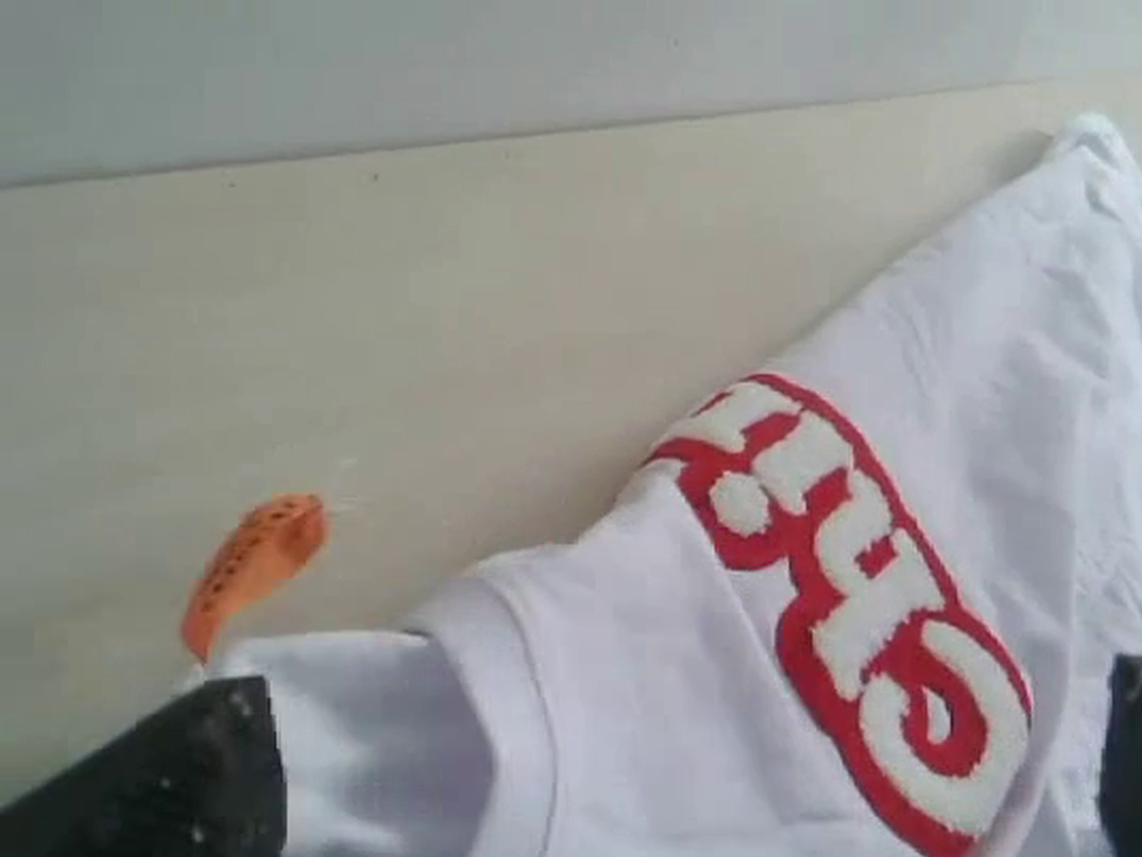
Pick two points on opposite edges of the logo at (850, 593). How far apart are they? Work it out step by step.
Actual size ≈ 15.1 cm
Edges: (721, 394), (994, 816)
Size in the image = √((994 - 721)² + (816 - 394)²) = 503 px
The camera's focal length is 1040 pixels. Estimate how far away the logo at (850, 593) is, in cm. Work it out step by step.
Distance from the camera = focal length · actual size / size in the image = 1040 · 15.1 / 503 = 31.2 cm
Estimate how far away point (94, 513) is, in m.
0.267
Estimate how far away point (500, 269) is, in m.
0.365
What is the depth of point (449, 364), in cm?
33.5
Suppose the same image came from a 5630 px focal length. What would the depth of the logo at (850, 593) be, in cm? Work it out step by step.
Distance from the camera = focal length · actual size / size in the image = 5630 · 15.1 / 503 = 169.0 cm
